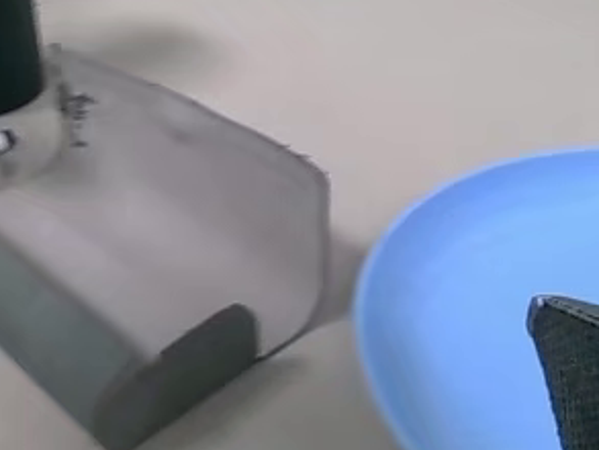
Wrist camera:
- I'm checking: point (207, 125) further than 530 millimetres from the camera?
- nope
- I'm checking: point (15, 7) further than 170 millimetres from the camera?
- yep
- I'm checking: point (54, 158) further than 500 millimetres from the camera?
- nope
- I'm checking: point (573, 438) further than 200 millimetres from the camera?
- nope
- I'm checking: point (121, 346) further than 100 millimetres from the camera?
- yep
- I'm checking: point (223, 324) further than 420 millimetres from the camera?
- nope
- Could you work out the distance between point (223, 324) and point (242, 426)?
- roughly 29 millimetres
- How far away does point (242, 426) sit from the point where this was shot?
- roughly 224 millimetres
